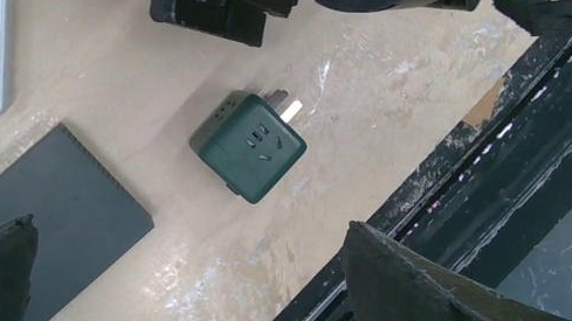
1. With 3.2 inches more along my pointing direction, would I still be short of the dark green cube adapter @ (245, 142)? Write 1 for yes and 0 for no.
1
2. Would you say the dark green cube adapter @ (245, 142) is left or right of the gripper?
right
